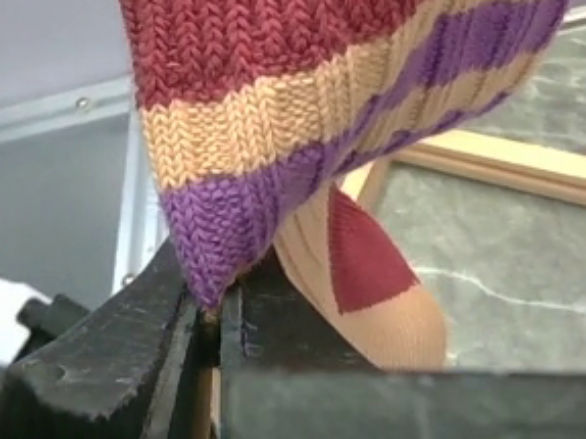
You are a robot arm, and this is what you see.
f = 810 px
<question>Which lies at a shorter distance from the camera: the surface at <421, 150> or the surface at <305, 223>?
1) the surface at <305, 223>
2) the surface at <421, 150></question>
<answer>1</answer>
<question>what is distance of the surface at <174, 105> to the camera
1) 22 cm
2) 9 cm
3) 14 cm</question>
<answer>2</answer>
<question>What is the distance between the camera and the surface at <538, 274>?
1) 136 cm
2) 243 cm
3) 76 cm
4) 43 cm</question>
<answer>4</answer>
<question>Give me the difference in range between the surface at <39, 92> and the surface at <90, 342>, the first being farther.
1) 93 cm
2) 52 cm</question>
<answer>2</answer>
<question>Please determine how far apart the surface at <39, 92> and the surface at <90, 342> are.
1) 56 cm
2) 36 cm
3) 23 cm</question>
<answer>1</answer>
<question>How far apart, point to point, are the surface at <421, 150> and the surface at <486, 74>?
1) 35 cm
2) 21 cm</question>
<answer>1</answer>
